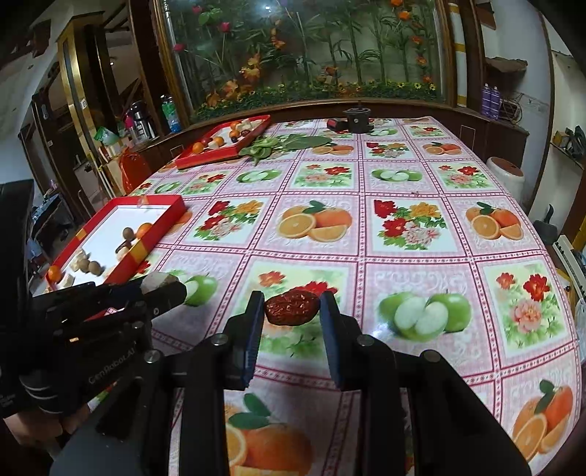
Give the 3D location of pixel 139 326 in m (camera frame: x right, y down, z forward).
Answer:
(-0.080, 0.045, 0.094)

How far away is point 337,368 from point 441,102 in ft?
5.08

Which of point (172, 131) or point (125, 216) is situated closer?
point (125, 216)

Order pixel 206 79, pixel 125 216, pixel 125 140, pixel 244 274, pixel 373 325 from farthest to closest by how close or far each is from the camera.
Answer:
pixel 125 140 → pixel 206 79 → pixel 125 216 → pixel 244 274 → pixel 373 325

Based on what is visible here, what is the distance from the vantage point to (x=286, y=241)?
0.840ft

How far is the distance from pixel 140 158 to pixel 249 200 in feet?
4.92

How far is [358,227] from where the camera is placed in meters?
0.25

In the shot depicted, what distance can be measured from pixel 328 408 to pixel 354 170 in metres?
0.34

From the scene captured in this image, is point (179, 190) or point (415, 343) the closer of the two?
point (415, 343)

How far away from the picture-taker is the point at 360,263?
0.699ft

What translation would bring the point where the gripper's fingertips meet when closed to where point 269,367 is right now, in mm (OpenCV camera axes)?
(-17, 59, 22)

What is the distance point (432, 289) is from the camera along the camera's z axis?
0.17 m

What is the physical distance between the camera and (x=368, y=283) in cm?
19.5

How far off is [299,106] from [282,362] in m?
1.31

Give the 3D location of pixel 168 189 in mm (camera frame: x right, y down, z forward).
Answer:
(-280, -118, 454)

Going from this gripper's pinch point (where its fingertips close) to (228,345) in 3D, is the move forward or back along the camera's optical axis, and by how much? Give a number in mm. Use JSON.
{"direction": "back", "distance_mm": 55}

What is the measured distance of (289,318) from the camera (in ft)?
0.36

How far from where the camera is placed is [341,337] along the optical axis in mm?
79

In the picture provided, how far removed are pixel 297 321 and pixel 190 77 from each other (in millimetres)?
1750

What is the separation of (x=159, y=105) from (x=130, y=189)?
674mm

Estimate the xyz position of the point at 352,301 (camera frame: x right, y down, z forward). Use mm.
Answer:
(54, 52, 184)

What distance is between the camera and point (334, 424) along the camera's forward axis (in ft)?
0.36

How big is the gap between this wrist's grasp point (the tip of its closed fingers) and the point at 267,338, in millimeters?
63

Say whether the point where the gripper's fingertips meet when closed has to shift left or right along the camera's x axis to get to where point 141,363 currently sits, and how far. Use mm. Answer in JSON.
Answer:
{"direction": "left", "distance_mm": 53}

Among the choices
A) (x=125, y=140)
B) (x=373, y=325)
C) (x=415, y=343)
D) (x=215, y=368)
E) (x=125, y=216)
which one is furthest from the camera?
(x=125, y=140)

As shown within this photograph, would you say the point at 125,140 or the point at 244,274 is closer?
the point at 244,274

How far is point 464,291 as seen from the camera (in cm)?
15.8
